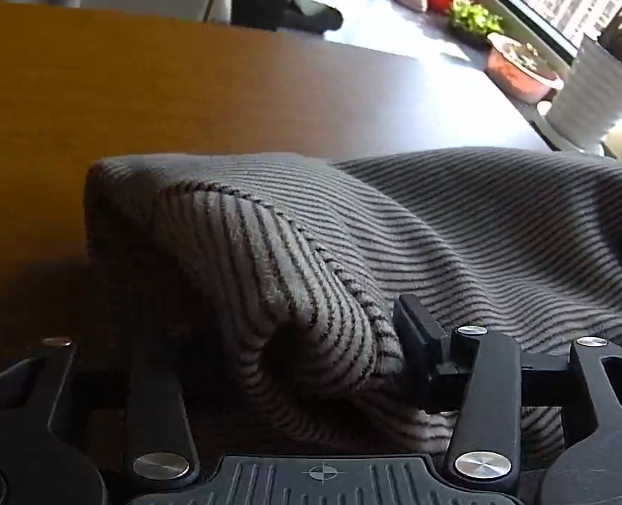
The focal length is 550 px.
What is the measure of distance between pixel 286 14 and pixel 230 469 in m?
1.766

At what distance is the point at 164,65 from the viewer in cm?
34.5

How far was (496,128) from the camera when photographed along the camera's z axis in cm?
47.6

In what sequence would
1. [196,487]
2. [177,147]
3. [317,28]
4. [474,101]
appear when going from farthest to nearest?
1. [317,28]
2. [474,101]
3. [177,147]
4. [196,487]

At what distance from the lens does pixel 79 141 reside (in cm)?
26.9

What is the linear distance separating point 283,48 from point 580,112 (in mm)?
1646

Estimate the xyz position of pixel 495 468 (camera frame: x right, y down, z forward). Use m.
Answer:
(0.023, 0.029, 0.065)

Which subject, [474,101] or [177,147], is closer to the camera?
[177,147]

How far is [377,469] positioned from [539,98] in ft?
7.415

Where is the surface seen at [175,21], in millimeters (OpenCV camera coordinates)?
(-107, -177, 388)

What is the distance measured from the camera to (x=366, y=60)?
0.463 metres

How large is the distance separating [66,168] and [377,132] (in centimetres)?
22.3

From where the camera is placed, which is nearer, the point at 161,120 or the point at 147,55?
the point at 161,120

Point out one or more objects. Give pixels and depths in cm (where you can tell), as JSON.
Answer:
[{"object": "striped garment", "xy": [465, 233]}, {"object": "wooden table", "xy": [26, 101], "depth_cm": 27.2}]

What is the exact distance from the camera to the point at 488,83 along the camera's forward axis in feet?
1.792

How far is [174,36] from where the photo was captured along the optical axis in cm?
37.4

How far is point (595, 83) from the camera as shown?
1630 millimetres

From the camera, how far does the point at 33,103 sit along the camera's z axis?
0.898 feet
